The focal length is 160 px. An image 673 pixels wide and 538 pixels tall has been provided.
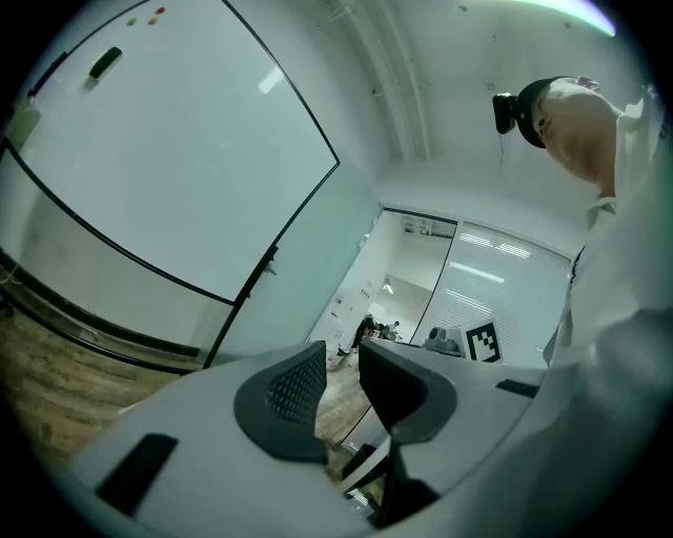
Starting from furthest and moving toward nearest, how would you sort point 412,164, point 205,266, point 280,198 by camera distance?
point 412,164
point 280,198
point 205,266

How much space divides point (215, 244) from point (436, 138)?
265.4 cm

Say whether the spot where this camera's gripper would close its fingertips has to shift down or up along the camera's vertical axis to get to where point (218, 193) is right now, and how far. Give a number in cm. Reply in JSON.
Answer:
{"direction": "up", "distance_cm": 32.4}

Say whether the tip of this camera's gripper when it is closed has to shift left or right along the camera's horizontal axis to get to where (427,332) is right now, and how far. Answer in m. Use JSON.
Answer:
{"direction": "right", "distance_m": 0.712}

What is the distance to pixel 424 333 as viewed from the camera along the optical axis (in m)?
1.135

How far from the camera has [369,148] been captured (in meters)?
1.740

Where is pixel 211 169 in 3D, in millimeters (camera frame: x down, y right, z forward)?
(-347, -452, 428)

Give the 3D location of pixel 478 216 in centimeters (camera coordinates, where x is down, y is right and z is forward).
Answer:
(-51.3, 146.9, 129.7)

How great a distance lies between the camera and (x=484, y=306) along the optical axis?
1.000 meters

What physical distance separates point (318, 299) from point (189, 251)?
1235mm

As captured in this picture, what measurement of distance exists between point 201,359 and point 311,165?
1.608 metres

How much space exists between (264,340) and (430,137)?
10.200 feet

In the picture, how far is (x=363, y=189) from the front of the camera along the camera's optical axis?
161.6 centimetres

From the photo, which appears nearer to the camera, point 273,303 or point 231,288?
point 231,288

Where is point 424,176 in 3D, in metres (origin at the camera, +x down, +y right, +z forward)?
(-1.228, 1.171, 1.835)

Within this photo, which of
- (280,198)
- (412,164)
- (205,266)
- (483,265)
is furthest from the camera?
(412,164)

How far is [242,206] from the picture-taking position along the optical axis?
56.0cm

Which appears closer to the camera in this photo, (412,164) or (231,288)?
(231,288)

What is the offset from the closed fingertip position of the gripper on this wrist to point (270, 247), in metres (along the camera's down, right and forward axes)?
(-0.138, -0.314, 0.578)

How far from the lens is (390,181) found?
6.692ft

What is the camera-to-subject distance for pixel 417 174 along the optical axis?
1885mm

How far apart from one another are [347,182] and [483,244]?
4.740 ft

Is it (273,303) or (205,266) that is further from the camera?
(273,303)

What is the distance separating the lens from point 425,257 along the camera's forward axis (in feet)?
10.741

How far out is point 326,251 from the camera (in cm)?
149.9

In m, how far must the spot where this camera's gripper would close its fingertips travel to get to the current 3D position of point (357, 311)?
2.656

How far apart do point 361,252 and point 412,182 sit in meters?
1.223
